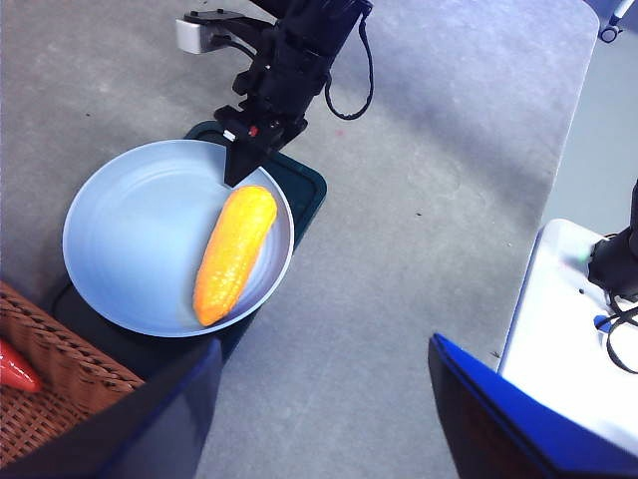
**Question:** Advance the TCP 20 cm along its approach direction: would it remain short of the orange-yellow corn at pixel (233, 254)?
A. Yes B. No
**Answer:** A

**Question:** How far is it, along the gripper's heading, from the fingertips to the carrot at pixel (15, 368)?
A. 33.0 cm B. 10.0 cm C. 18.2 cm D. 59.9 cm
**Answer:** C

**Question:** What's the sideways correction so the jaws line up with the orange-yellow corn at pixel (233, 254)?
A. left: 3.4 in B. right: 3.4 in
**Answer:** A

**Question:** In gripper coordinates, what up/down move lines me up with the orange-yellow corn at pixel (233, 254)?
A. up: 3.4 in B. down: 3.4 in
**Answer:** B

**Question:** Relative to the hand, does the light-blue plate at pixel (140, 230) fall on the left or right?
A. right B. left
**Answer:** B

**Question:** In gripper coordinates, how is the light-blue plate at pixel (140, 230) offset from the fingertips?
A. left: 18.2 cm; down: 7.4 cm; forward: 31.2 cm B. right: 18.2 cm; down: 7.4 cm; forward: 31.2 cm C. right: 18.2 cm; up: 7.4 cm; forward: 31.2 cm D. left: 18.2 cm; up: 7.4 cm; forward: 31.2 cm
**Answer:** A

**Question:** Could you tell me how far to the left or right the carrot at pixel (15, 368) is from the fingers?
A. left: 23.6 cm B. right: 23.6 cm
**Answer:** A

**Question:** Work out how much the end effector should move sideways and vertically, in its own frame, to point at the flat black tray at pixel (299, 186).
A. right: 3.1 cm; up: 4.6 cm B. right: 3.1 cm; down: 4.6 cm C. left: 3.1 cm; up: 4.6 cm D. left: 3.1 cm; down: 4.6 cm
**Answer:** D

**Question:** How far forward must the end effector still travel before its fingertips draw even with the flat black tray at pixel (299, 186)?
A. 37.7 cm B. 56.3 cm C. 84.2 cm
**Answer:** A

